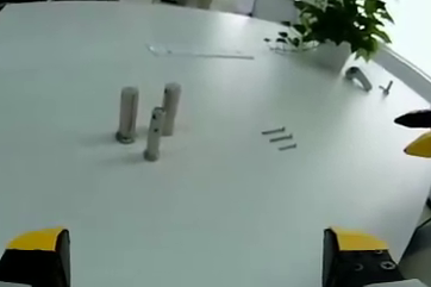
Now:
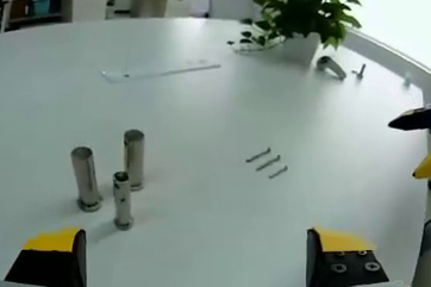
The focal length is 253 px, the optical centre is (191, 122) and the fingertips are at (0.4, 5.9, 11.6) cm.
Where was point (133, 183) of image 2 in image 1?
[165, 130]
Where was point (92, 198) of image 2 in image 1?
[129, 133]
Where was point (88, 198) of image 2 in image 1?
[126, 132]
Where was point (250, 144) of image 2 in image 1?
[268, 122]
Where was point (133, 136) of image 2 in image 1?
[173, 87]
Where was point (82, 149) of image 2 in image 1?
[130, 89]
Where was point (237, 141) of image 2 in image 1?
[258, 117]
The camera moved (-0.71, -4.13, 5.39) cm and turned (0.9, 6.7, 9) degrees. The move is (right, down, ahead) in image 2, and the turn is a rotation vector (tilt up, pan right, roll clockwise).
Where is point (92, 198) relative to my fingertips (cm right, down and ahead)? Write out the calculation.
Same point in image 1: (129, 133)
Lens distortion: too large to triangulate
Depth ≈ 21.7 cm
Right of the camera ≈ -9.4 cm
Down from the camera ≈ 7.2 cm
From the fingertips = (right, down, depth) - fingertips = (-9.4, 7.2, 21.7) - (0.4, 5.9, 11.6) = (-9.8, 1.3, 10.1) cm
Would the fingertips close on that exact spot? no
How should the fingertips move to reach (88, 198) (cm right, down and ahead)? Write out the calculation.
Same point in image 1: (126, 132)
Lens distortion: too large to triangulate
Depth ≈ 21.5 cm
Right of the camera ≈ -9.7 cm
Down from the camera ≈ 7.1 cm
From the fingertips = (right, down, depth) - fingertips = (-9.7, 7.1, 21.5) - (0.4, 5.9, 11.6) = (-10.1, 1.2, 9.9) cm
Would the fingertips close on that exact spot? no
